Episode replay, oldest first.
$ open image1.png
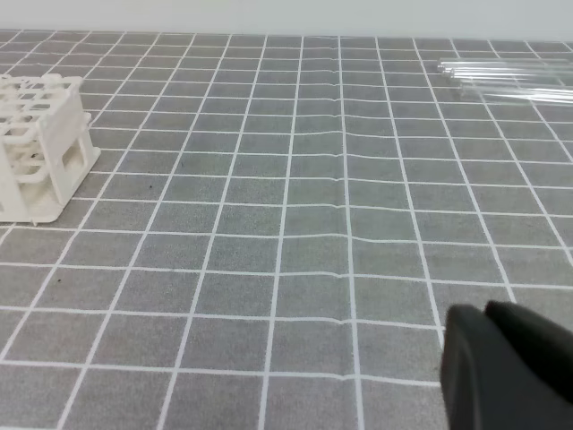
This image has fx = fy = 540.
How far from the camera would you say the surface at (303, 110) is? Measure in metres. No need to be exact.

0.52

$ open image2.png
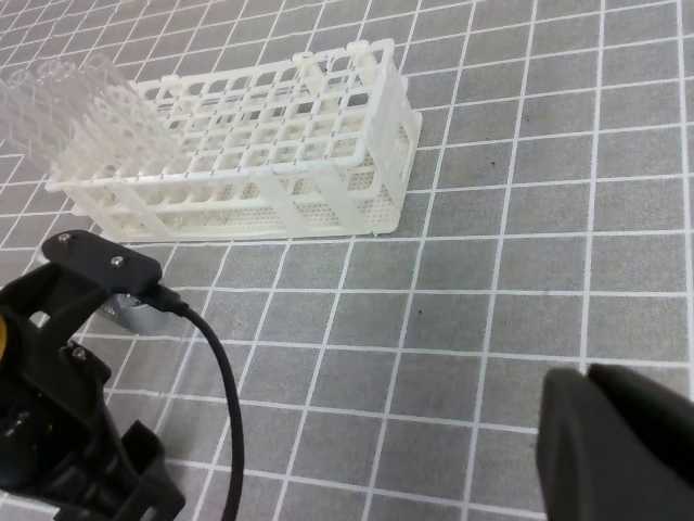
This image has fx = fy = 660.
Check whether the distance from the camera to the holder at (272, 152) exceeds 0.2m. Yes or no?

yes

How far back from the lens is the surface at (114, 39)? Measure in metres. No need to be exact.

0.69

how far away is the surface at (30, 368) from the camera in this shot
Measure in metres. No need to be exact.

0.27

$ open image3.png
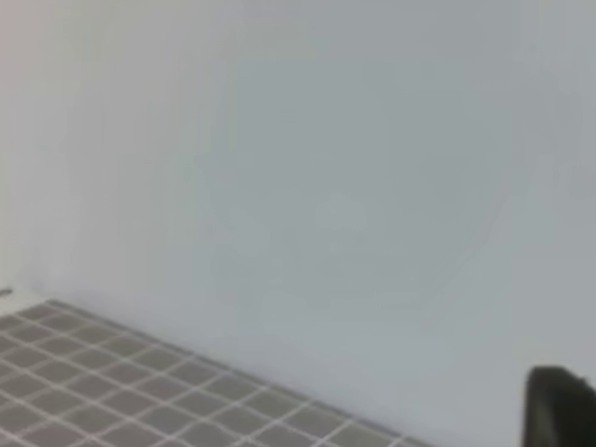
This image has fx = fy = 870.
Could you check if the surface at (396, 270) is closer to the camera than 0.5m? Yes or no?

no

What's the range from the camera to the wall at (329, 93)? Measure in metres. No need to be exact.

0.69

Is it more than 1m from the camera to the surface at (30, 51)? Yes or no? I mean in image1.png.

no

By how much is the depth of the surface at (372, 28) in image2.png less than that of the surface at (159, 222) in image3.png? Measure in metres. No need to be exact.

0.31

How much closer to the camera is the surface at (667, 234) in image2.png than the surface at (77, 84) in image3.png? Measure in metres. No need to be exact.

0.54

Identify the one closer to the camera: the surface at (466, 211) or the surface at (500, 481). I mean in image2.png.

surface at (500, 481)

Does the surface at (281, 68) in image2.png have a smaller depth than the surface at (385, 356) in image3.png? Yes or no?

yes

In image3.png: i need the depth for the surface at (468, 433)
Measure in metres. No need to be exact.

0.68

